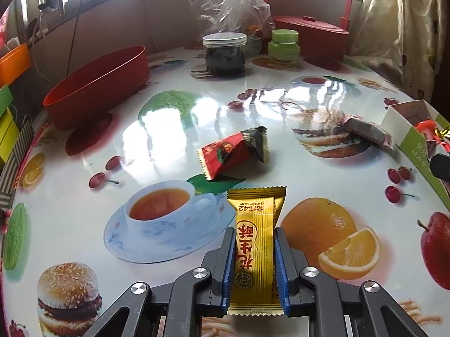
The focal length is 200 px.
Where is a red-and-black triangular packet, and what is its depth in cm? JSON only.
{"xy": [236, 151], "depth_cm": 16.1}
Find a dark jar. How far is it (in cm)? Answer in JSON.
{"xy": [224, 55], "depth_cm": 26.5}
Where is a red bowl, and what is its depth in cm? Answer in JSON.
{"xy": [96, 87], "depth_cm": 19.1}
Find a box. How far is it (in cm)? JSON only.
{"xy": [415, 140], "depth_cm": 17.1}
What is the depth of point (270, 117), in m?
0.214
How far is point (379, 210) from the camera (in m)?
0.149
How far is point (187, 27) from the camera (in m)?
0.382
